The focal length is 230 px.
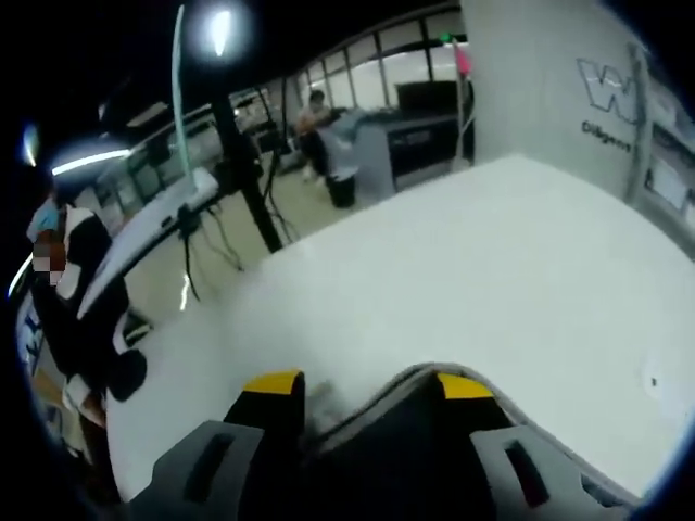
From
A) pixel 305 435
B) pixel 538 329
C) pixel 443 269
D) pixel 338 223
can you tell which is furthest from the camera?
pixel 338 223

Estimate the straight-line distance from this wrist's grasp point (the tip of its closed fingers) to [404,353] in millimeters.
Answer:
53

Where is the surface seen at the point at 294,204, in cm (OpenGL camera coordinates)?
(-72.1, 69.7, -228.6)

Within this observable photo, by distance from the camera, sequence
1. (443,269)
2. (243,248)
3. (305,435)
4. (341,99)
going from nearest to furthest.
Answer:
(305,435) < (443,269) < (243,248) < (341,99)

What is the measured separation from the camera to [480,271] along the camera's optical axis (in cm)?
22.6

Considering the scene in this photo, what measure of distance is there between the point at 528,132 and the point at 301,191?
8.436ft

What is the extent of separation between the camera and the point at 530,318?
0.17 m

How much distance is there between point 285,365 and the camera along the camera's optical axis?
0.589 feet

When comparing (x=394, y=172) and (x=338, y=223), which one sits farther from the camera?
(x=394, y=172)

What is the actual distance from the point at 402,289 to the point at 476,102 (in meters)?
2.47

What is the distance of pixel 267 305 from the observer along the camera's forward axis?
0.23 m

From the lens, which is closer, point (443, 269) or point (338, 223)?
point (443, 269)

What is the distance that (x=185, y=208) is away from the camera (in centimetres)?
17.6

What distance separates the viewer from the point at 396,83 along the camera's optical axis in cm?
279.9

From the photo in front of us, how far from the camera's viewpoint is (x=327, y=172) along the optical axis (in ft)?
7.96

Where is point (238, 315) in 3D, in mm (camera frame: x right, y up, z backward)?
(-141, -51, -230)

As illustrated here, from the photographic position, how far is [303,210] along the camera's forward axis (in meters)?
2.14

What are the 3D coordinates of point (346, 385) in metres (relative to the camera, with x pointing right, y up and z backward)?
(-0.012, -0.088, -0.160)

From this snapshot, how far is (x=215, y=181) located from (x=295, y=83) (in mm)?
5563

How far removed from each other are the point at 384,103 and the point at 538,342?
170.00 inches

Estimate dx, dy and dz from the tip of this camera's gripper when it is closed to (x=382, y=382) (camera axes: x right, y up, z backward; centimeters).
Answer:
(0.3, -2.9, -3.1)

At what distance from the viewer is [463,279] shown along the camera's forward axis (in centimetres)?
22.2

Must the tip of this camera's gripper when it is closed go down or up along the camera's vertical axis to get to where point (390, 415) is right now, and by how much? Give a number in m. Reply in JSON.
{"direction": "down", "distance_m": 0.030}

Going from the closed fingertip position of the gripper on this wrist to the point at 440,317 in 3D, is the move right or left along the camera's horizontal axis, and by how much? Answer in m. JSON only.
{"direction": "right", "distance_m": 0.057}

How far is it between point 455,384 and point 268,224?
0.44m

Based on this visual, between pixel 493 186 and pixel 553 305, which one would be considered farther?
pixel 493 186

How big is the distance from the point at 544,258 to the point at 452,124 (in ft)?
7.26
